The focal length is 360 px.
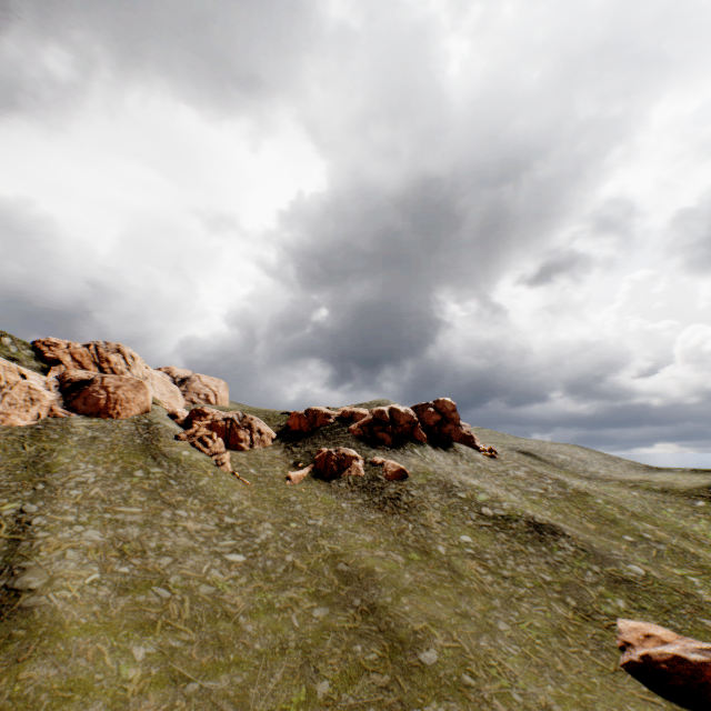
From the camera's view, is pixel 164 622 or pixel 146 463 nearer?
pixel 164 622

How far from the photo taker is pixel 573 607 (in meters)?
26.9

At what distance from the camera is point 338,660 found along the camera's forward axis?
1994 cm

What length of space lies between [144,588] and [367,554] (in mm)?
16067

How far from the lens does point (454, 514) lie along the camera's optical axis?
3700 cm

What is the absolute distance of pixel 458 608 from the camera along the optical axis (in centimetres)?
2481

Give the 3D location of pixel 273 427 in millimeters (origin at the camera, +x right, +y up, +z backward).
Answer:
(-14090, -12365, -61344)

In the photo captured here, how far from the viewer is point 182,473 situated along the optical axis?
117 feet

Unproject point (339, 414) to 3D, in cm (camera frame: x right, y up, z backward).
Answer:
(-264, -973, -5819)

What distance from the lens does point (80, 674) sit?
52.7 ft

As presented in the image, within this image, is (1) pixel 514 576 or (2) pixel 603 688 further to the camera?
(1) pixel 514 576

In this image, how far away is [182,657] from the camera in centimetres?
1856

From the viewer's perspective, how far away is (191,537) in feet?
92.0

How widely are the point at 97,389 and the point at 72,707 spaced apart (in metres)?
39.3

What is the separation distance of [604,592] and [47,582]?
3879 cm

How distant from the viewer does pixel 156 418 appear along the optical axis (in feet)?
154

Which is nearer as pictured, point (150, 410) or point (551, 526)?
point (551, 526)

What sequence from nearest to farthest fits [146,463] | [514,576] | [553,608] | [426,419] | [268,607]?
[268,607], [553,608], [514,576], [146,463], [426,419]

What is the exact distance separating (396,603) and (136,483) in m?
24.6

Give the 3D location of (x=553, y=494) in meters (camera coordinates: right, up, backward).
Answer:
(25.55, -17.97, -45.81)

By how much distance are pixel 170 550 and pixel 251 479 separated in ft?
50.2

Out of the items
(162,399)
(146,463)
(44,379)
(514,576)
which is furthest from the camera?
(162,399)

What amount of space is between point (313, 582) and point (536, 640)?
1522 cm
